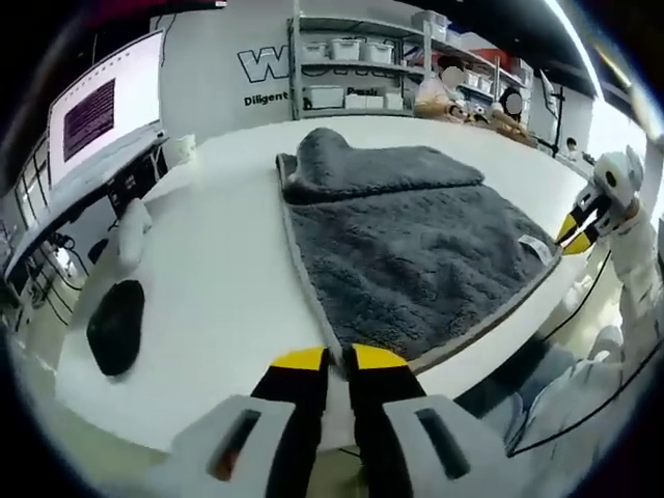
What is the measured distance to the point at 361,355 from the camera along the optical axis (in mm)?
92

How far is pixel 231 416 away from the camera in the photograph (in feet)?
0.150

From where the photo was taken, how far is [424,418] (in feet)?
0.163

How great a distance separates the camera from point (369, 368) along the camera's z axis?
0.270ft

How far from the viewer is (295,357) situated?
8.9 cm

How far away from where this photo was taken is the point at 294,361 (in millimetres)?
85
